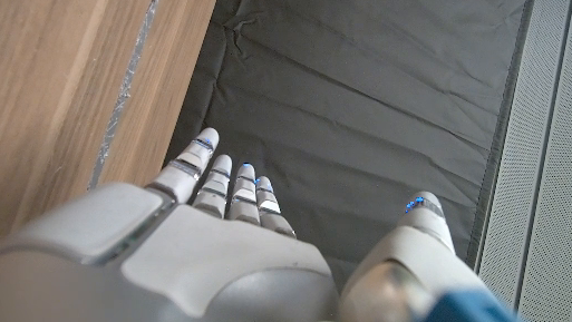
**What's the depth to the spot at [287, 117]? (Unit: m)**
0.567 m

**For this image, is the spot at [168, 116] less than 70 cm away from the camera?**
Yes

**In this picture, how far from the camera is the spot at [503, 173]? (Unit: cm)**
136.5 cm

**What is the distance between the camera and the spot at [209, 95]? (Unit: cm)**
53.2 cm

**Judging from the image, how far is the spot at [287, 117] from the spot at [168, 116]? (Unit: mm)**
244 mm

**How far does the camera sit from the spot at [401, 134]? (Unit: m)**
0.633 m

